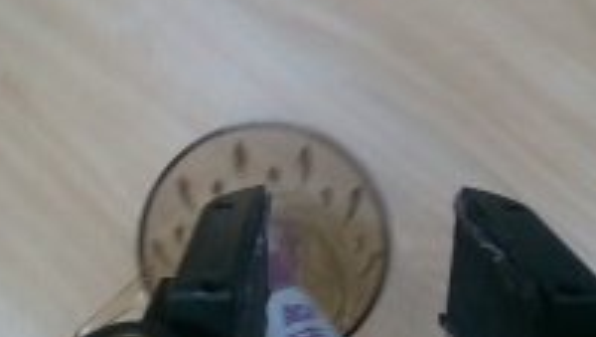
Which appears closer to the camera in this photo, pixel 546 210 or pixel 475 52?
pixel 546 210

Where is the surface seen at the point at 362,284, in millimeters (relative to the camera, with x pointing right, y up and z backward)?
(27, -50, -275)

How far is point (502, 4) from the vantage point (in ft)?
1.120

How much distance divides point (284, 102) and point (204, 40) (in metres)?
0.053

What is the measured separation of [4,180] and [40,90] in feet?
0.157

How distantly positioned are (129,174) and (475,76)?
17.7cm

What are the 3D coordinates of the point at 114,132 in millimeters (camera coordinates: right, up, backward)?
(-89, 17, -314)

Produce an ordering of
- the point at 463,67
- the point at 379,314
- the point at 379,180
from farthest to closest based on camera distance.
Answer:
the point at 463,67 → the point at 379,180 → the point at 379,314

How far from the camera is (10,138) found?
1.027ft

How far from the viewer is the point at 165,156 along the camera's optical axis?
0.311m

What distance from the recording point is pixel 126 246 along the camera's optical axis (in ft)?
0.973

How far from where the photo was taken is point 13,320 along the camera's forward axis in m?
0.284

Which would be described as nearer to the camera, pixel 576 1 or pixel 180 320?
pixel 180 320

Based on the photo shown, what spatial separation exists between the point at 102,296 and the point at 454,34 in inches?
8.46

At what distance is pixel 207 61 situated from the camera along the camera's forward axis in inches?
12.89

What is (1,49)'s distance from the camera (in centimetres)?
32.8

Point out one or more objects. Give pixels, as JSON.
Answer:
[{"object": "amber glass cup", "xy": [335, 222]}]

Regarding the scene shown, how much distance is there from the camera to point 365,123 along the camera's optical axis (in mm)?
318
